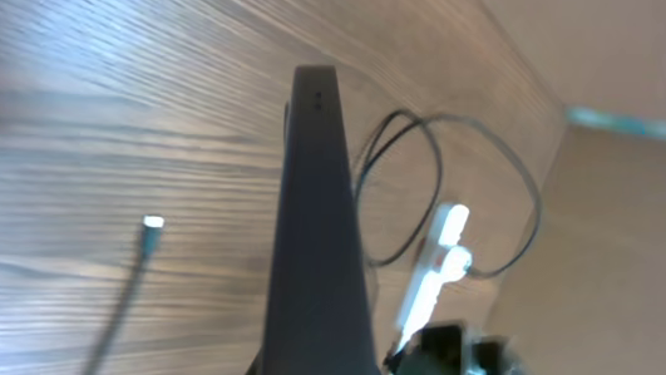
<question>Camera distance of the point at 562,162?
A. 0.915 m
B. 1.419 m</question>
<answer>A.</answer>
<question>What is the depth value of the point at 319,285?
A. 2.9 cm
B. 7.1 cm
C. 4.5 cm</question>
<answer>B.</answer>
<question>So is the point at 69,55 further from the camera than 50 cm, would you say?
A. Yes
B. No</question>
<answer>B.</answer>
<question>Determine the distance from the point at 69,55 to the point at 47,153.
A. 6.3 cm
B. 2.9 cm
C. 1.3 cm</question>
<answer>A.</answer>
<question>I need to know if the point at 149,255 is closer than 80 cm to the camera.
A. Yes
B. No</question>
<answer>A.</answer>
